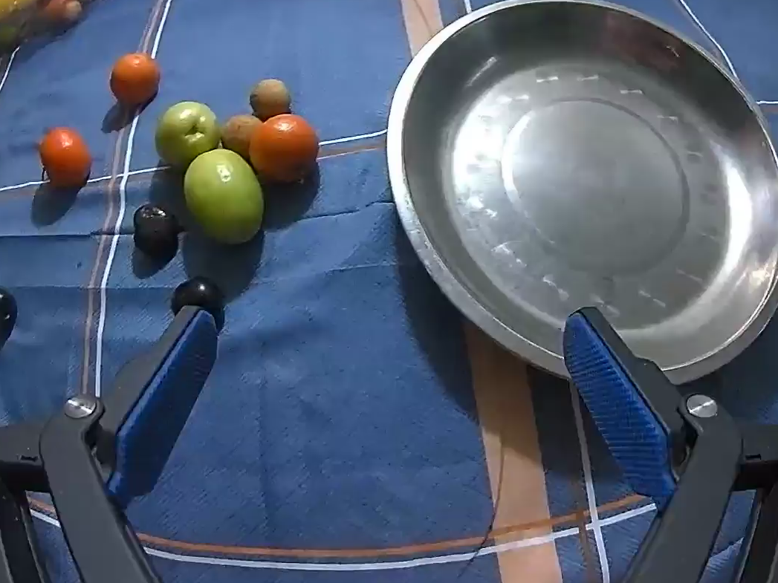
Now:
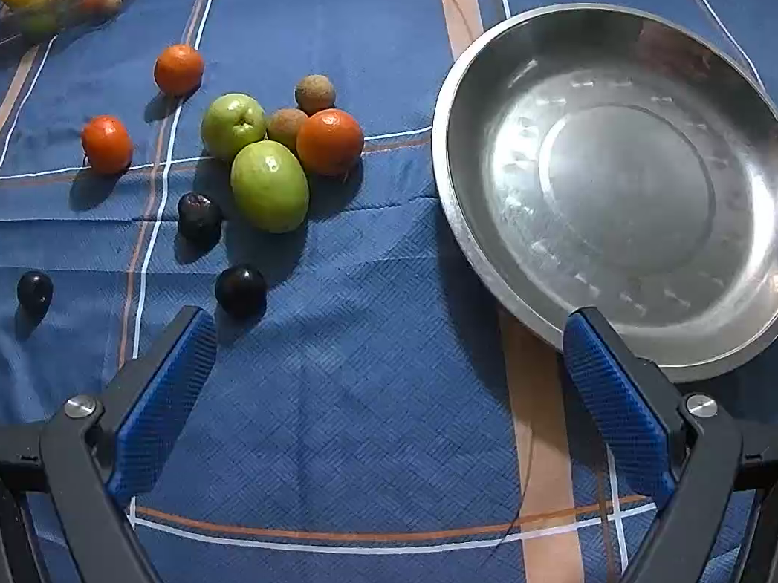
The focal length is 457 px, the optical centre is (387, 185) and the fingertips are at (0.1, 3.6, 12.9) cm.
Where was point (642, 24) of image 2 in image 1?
[607, 16]
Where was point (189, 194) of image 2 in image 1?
[145, 206]
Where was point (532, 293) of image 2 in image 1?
[496, 299]
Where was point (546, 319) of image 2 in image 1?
[510, 327]
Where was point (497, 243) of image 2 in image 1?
[458, 247]
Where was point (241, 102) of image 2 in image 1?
[193, 110]
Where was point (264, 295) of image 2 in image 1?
[221, 308]
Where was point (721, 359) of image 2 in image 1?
[704, 359]
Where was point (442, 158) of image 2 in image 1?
[398, 161]
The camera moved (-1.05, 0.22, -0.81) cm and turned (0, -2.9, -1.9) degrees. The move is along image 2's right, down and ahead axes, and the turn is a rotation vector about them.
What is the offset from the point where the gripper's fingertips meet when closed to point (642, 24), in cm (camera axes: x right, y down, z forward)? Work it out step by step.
Same point in image 1: (607, 16)
Lens distortion: too large to triangulate
Estimated depth ~ 26.3 cm
Right of the camera ~ 17.4 cm
Down from the camera ~ -11.0 cm
Offset = (right, down, depth) - fingertips = (17.4, -11.0, 26.3) - (0.1, 3.6, 12.9) = (17.3, -14.6, 13.4) cm
If I closed now, would that point be between the fingertips? no
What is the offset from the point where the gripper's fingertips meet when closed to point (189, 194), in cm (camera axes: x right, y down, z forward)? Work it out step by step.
Same point in image 1: (145, 206)
Lens distortion: too large to triangulate
Estimated depth ~ 24.1 cm
Right of the camera ~ -11.2 cm
Down from the camera ~ 0.5 cm
Offset = (right, down, depth) - fingertips = (-11.2, 0.5, 24.1) - (0.1, 3.6, 12.9) = (-11.3, -3.1, 11.2) cm
If I closed now, would that point be between the fingertips? no
